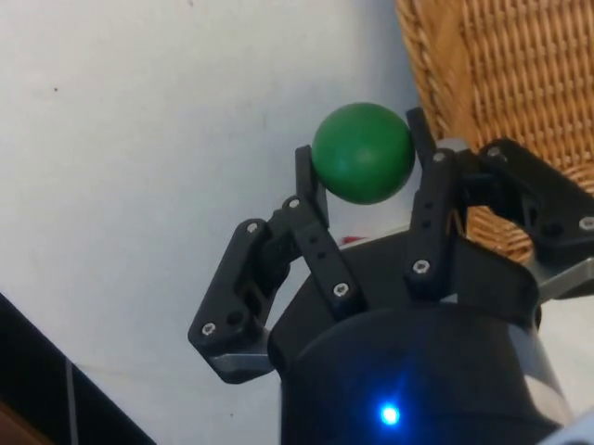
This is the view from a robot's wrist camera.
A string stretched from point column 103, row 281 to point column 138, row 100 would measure 19.3 cm.
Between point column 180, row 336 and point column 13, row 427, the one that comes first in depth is point column 180, row 336.
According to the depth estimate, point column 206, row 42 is 34.3 cm from the camera.
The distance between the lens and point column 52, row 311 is 53.5 cm.
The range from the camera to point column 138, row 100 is 37.4 cm.
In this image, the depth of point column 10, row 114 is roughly 39.1 cm.
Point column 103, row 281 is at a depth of 50.0 cm.
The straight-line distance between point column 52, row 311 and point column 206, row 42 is 32.2 cm.
